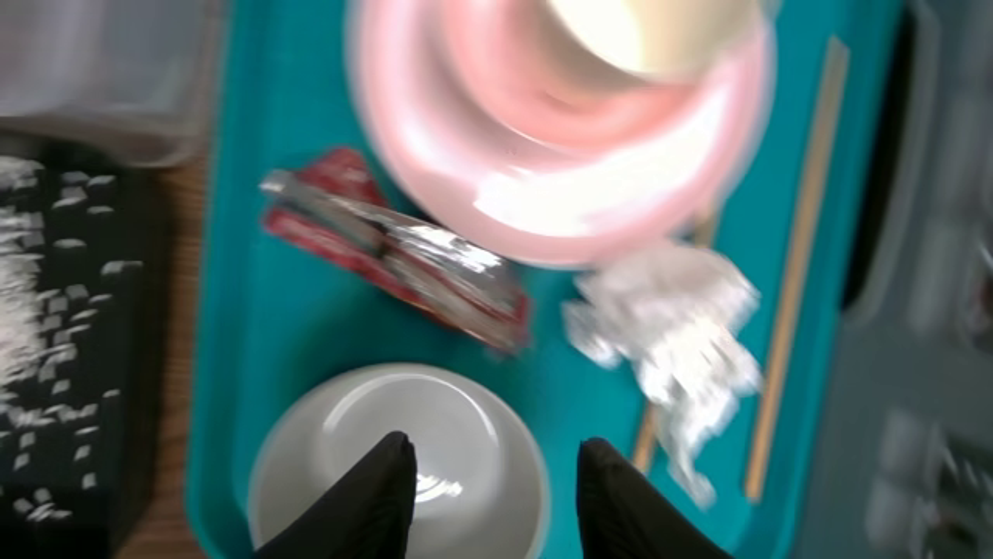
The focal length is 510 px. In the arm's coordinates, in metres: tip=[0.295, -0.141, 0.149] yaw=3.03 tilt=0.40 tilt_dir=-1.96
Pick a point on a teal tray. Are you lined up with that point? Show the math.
Teal tray: at (298, 325)
Where the gripper would land: (458, 327)
Error right in the image ~ -0.077 m
Error up in the image ~ 0.000 m
Image right, in the arm's axes = (cos(yaw), sin(yaw)) = (cos(3.03), sin(3.03)) = (-0.994, 0.111)
Image up, in the arm's axes = (-sin(yaw), cos(yaw)) = (-0.111, -0.994)
Move = error right * image right + error up * image up = -0.077 * (-0.994, 0.111) + 0.000 * (-0.111, -0.994) = (0.077, -0.009) m
Goal = tip + move = (0.295, -0.141) + (0.077, -0.009) = (0.372, -0.150) m
Distance to move = sqrt(0.077**2 + (-0.009)**2) = 0.078 m
Lined up (within 0.02 m)? 0.078 >= 0.02, so no
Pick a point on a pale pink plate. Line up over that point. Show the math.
Pale pink plate: at (560, 210)
Where the gripper would land: (458, 327)
Error right in the image ~ 0.047 m
Error up in the image ~ 0.058 m
Image right, in the arm's axes = (cos(yaw), sin(yaw)) = (cos(3.03), sin(3.03)) = (-0.994, 0.111)
Image up, in the arm's axes = (-sin(yaw), cos(yaw)) = (-0.111, -0.994)
Move = error right * image right + error up * image up = 0.047 * (-0.994, 0.111) + 0.058 * (-0.111, -0.994) = (-0.053, -0.052) m
Goal = tip + move = (0.295, -0.141) + (-0.053, -0.052) = (0.242, -0.193) m
Distance to move = sqrt((-0.053)**2 + (-0.052)**2) = 0.074 m
Lined up before the move (within 0.02 m)? 0.074 >= 0.02, so no
